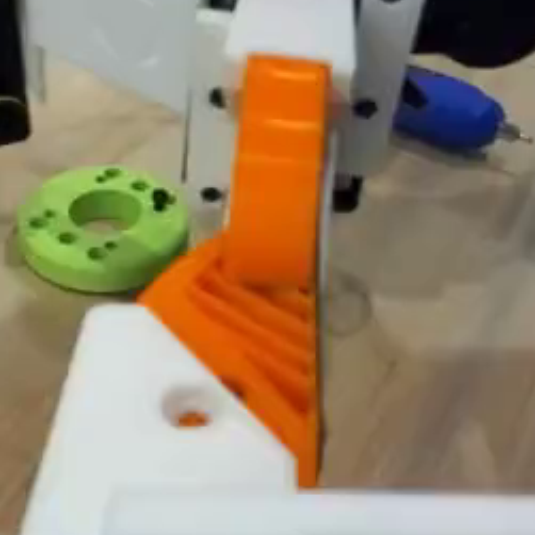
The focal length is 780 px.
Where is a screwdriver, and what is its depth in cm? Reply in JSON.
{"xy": [452, 116], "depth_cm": 51.8}
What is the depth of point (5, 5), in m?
0.30
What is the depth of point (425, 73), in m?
0.54
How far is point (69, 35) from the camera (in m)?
0.29
